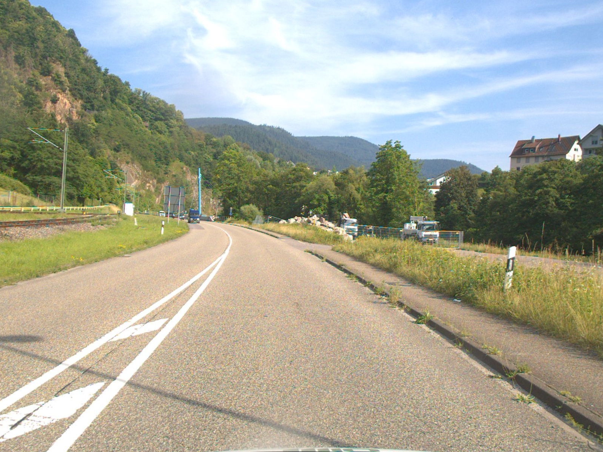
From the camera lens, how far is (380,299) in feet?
41.9

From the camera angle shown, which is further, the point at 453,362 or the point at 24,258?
the point at 24,258

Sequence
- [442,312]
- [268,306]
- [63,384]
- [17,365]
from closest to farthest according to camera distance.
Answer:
[63,384]
[17,365]
[442,312]
[268,306]

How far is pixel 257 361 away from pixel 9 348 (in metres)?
3.06

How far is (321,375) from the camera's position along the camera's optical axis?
248 inches

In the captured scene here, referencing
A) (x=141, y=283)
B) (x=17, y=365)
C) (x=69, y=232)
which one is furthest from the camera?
(x=69, y=232)

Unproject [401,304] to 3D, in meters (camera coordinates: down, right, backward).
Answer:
(1.44, 1.93, -11.74)

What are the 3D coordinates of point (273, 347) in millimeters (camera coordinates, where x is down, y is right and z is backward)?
(1468, -359, -7729)

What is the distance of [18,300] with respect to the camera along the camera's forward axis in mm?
11700

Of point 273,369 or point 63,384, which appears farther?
point 273,369

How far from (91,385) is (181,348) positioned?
1.83 metres

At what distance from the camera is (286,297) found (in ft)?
41.8

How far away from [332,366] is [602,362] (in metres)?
3.00

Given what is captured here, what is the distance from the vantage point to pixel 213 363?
268 inches

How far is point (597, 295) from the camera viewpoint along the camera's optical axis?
8678 mm

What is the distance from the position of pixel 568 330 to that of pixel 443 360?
2081 millimetres

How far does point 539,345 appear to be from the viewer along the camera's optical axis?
769 cm

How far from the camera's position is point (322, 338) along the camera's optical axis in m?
8.36

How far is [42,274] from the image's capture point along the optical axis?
1592cm

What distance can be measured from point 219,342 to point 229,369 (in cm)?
139

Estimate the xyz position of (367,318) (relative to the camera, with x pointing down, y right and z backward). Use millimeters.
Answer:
(1474, 1110, -10225)

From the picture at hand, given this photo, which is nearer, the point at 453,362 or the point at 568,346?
the point at 453,362

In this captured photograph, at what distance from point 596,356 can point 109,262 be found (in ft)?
59.0
